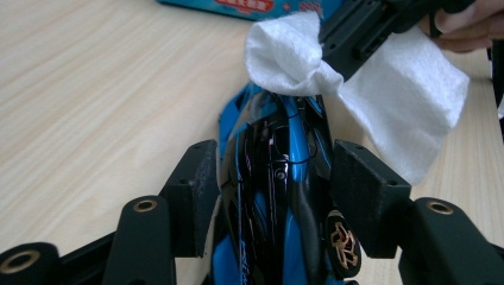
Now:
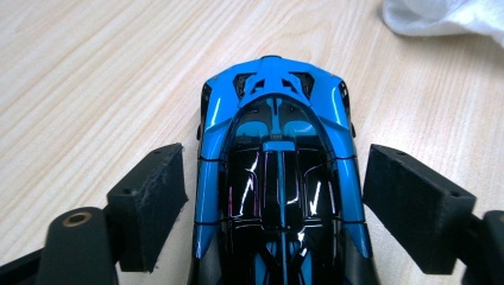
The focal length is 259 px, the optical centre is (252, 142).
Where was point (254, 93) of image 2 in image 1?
moved
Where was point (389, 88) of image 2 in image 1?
hidden
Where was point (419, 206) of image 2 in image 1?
on the gripper
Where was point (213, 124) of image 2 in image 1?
moved
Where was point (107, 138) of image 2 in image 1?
[58, 140]
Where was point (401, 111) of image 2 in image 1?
hidden
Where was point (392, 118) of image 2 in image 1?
hidden
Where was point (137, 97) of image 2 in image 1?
[87, 110]
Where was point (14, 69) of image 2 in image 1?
out of view
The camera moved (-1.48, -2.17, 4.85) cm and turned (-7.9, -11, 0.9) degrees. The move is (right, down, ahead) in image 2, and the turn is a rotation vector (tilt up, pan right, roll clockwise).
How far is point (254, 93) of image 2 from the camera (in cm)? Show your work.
In image 1: it moved, so can't triangulate
Estimated depth: about 11.7 cm
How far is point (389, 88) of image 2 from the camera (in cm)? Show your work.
In image 1: hidden, so can't triangulate
Estimated depth: about 14.3 cm
